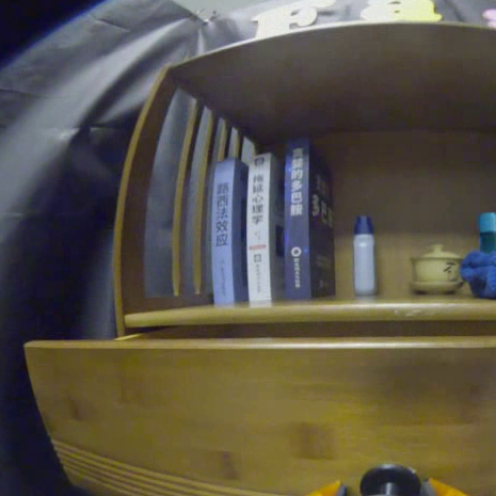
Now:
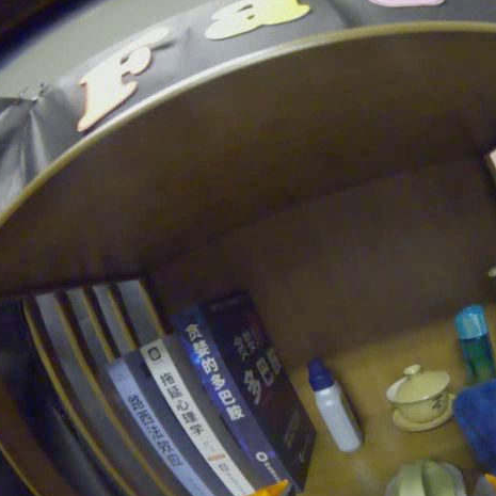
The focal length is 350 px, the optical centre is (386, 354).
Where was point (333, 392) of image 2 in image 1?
[369, 239]
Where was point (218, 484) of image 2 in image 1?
[242, 273]
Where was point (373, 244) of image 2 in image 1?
[436, 169]
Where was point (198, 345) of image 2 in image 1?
[297, 160]
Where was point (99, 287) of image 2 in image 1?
[235, 129]
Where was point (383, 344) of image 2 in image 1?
[417, 237]
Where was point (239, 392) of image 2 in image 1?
[307, 198]
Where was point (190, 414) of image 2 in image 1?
[259, 206]
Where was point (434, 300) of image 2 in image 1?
[467, 217]
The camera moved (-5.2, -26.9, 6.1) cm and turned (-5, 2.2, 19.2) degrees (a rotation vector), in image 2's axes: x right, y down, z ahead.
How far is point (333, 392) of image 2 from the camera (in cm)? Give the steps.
Same point in image 1: (369, 239)
Lens distortion: too large to triangulate
Estimated depth ≈ 41.7 cm
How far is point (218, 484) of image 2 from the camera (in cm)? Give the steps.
Same point in image 1: (242, 273)
Lens distortion: too large to triangulate
Estimated depth ≈ 36.3 cm
